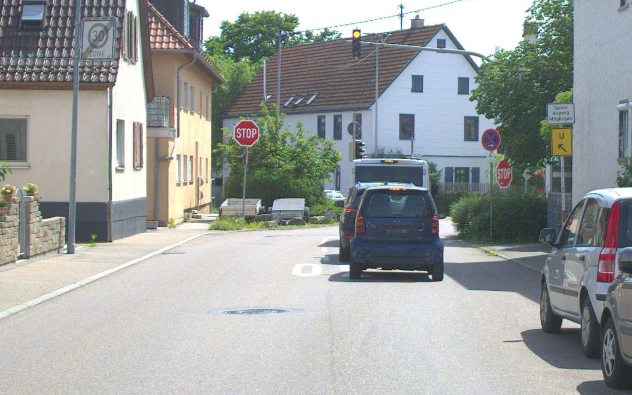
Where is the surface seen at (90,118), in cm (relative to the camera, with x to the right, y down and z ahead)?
(-553, -194, 3702)

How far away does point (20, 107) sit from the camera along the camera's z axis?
1464 inches

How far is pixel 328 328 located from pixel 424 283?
8.01 metres

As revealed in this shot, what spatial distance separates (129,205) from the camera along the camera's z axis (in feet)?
126

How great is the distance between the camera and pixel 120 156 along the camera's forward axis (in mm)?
37209

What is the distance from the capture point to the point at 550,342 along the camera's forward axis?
14834 mm

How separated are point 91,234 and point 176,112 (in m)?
14.7

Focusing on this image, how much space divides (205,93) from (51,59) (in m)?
23.6

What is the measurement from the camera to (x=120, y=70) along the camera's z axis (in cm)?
3714

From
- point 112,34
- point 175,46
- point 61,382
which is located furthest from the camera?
point 175,46

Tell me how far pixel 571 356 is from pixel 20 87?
2572 cm

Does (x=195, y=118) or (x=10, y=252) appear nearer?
(x=10, y=252)

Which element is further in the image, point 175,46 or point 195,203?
point 195,203

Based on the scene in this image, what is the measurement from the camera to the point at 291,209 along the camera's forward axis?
55.2 m

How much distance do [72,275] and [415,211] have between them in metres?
5.57

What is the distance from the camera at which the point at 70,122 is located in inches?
1464

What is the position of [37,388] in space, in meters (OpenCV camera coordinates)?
(-2.09, 1.42, 11.30)

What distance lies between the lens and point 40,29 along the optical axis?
38093 mm

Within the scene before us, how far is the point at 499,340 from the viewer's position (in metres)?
14.8

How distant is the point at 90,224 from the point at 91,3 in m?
5.79

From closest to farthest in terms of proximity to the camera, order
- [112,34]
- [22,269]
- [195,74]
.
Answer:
[22,269]
[112,34]
[195,74]

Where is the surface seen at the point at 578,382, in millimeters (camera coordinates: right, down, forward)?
(2070, 1450, 11791)

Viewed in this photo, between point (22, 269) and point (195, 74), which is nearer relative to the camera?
point (22, 269)
